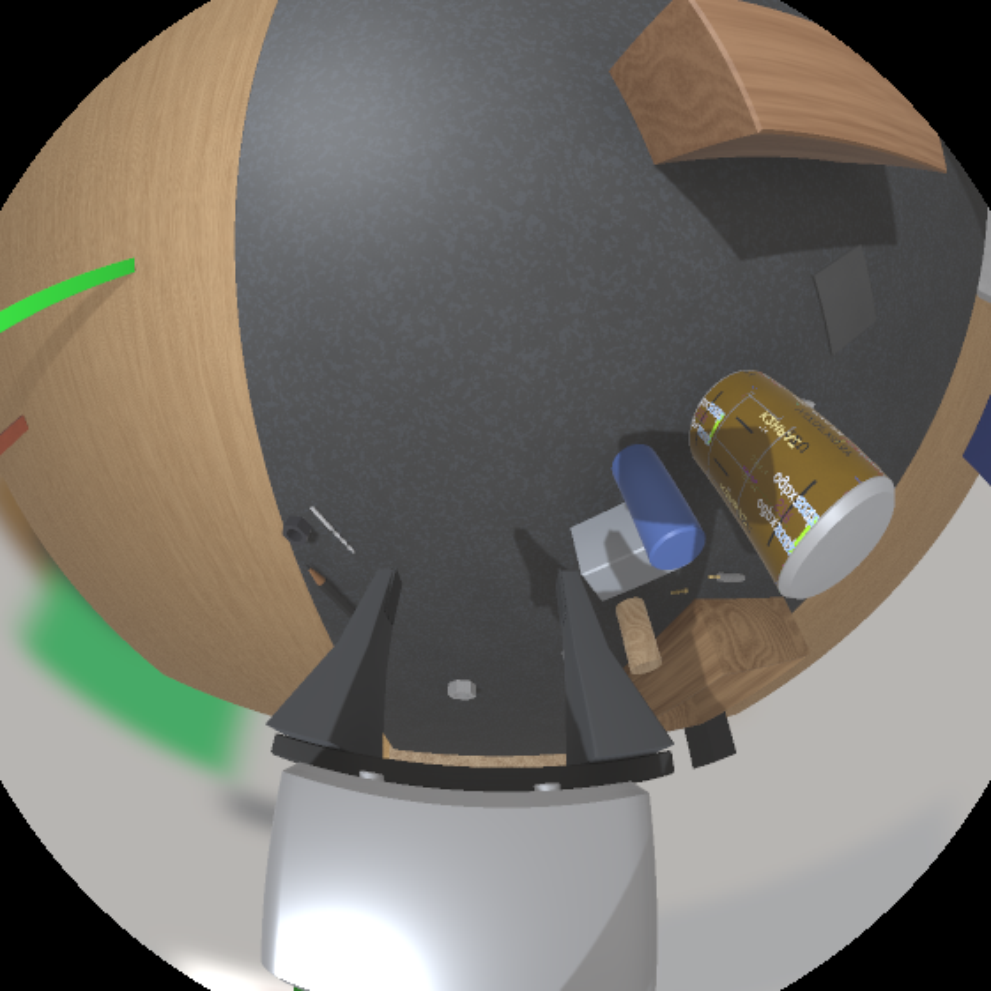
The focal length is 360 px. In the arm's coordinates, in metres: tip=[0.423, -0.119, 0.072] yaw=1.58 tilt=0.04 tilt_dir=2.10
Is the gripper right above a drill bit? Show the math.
Drill bit: pixel (331, 528)
Going straight down, the gripper lands at: (481, 424)
Gap right in the picture ≈ -0.109 m
Gap up in the picture ≈ -0.074 m
Picture right, in the arm's axes = (cos(yaw), sin(yaw)) = (cos(1.58), sin(1.58)) = (-0.009, 1.000)
Picture up, in the arm's axes = (-sin(yaw), cos(yaw)) = (-1.000, -0.009)
Move = gap right × picture right + gap up × picture up = -0.109 × (-0.009, 1.000) + (-0.074) × (-1.000, -0.009) = (0.075, -0.108) m
Goal = tip + move = (0.423, -0.119) + (0.075, -0.108) = (0.498, -0.227) m
Distance to move = √(0.075² + (-0.108)²) = 0.131 m
Lined up (within 0.02 m)? 0.131 ≥ 0.02, so no
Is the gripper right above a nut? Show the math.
Nut: pixel (299, 526)
Going straight down, the gripper lands at: (481, 424)
Gap right in the picture ≈ -0.131 m
Gap up in the picture ≈ -0.066 m
Picture right, in the arm's axes = (cos(yaw), sin(yaw)) = (cos(1.58), sin(1.58)) = (-0.009, 1.000)
Picture up, in the arm's axes = (-sin(yaw), cos(yaw)) = (-1.000, -0.009)
Move = gap right × picture right + gap up × picture up = -0.131 × (-0.009, 1.000) + (-0.066) × (-1.000, -0.009) = (0.067, -0.130) m
Goal = tip + move = (0.423, -0.119) + (0.067, -0.130) = (0.490, -0.249) m
Distance to move = √(0.067² + (-0.130)²) = 0.146 m
Lined up (within 0.02 m)? 0.146 ≥ 0.02, so no
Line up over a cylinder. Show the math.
Cylinder: pixel (657, 508)
Going straight down, the gripper lands at: (481, 424)
Gap right in the picture ≈ 0.083 m
Gap up in the picture ≈ -0.016 m
Picture right, in the arm's axes = (cos(yaw), sin(yaw)) = (cos(1.58), sin(1.58)) = (-0.009, 1.000)
Picture up, in the arm's axes = (-sin(yaw), cos(yaw)) = (-1.000, -0.009)
Move = gap right × picture right + gap up × picture up = 0.083 × (-0.009, 1.000) + (-0.016) × (-1.000, -0.009) = (0.015, 0.083) m
Goal = tip + move = (0.423, -0.119) + (0.015, 0.083) = (0.438, -0.036) m
Distance to move = √(0.015² + 0.083²) = 0.084 m
Lined up before moving (within 0.02 m)? 0.084 ≥ 0.02, so no
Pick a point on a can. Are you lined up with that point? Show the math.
Can: pixel (790, 482)
Going straight down, the gripper lands at: (481, 424)
Gap right in the picture ≈ 0.125 m
Gap up in the picture ≈ 0.022 m (measured parallel to the ground, though from here the point appears below the landing spot)
Picture right, in the arm's axes = (cos(yaw), sin(yaw)) = (cos(1.58), sin(1.58)) = (-0.009, 1.000)
Picture up, in the arm's axes = (-sin(yaw), cos(yaw)) = (-1.000, -0.009)
Move = gap right × picture right + gap up × picture up = 0.125 × (-0.009, 1.000) + 0.022 × (-1.000, -0.009) = (-0.023, 0.125) m
Goal = tip + move = (0.423, -0.119) + (-0.023, 0.125) = (0.400, 0.006) m
Distance to move = √((-0.023)² + 0.125²) = 0.127 m
Lined up (within 0.02 m)? 0.127 ≥ 0.02, so no
